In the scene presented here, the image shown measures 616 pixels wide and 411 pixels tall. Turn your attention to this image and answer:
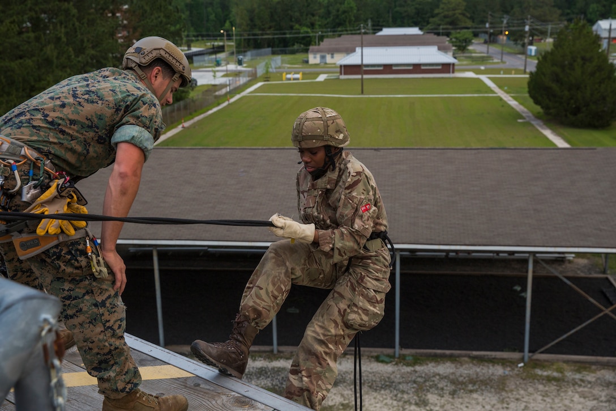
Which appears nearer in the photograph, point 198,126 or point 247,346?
point 247,346

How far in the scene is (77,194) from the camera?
3727 millimetres

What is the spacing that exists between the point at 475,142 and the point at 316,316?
35.3m

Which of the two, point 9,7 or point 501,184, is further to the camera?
point 9,7

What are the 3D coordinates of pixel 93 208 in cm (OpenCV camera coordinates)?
(-512, 7, 1460)

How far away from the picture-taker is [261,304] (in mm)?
4242

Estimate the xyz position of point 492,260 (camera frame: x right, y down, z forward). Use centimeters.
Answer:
(535, 160, 1777)

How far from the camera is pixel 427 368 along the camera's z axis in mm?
12820

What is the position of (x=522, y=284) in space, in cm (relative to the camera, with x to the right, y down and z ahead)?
(571, 210, 1630)

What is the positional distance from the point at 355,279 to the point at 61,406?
3.16 metres

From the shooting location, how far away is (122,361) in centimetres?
383

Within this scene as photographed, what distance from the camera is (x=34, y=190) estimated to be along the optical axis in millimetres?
3490

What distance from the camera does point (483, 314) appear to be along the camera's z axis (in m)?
14.7

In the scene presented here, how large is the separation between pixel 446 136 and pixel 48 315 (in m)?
39.6

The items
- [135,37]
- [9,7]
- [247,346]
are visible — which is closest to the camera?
[247,346]

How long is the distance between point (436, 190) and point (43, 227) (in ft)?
40.7

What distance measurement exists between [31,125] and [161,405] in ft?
6.47

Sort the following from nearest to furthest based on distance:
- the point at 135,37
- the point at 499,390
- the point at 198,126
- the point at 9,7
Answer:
1. the point at 499,390
2. the point at 9,7
3. the point at 135,37
4. the point at 198,126

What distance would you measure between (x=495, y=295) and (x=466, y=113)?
33821mm

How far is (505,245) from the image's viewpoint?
12.0 metres

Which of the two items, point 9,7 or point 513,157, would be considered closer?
point 513,157

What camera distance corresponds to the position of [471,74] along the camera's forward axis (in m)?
71.8

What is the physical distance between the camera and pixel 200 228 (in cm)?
1311
